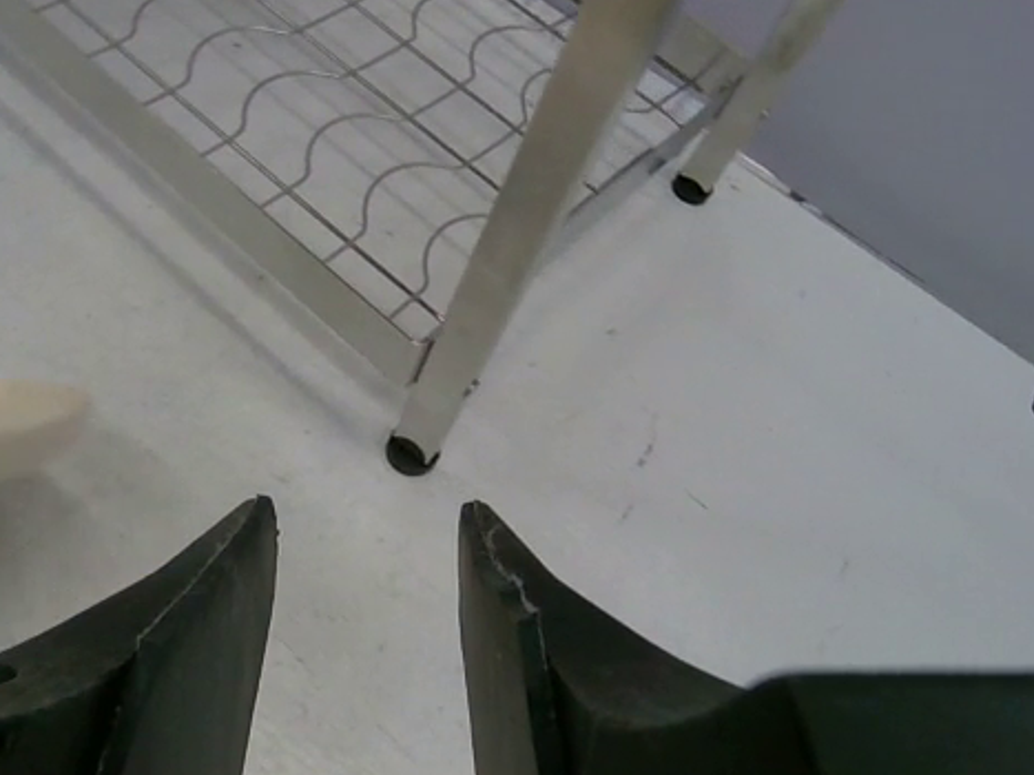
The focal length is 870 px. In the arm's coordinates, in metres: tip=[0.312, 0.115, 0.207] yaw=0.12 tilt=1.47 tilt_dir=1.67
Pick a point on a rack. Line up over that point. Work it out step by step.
Rack: at (324, 58)
Spot straight below the gripper: (266, 763)
Offset right in the image ≈ -0.003 m
Offset up in the image ≈ 0.381 m
Image right, in the arm's axes = (cos(yaw), sin(yaw)) = (cos(0.12), sin(0.12)) = (0.993, 0.120)
Image up, in the arm's axes = (-sin(yaw), cos(yaw)) = (-0.120, 0.993)
Move = offset right × image right + offset up × image up = -0.003 × (0.993, 0.120) + 0.381 × (-0.120, 0.993) = (-0.049, 0.378) m
New position = tip + move = (0.312, 0.115) + (-0.049, 0.378) = (0.263, 0.493) m
Length of the move = √((-0.049)² + 0.378²) = 0.381 m
Already lined up (within 0.02 m)? 0.381 ≥ 0.02, so no
